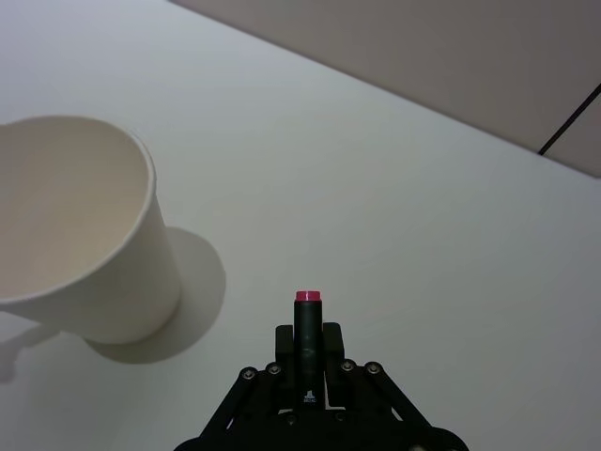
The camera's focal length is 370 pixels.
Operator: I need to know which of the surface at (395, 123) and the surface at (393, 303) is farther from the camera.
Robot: The surface at (395, 123) is further away.
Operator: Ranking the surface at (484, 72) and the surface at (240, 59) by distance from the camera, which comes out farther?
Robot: The surface at (240, 59), I'd say.
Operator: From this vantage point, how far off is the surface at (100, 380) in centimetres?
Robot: It's roughly 21.6 cm from the lens.
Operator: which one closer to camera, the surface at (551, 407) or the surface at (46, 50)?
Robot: The surface at (551, 407), by the look of it.
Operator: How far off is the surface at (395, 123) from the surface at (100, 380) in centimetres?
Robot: It's about 30.6 cm.
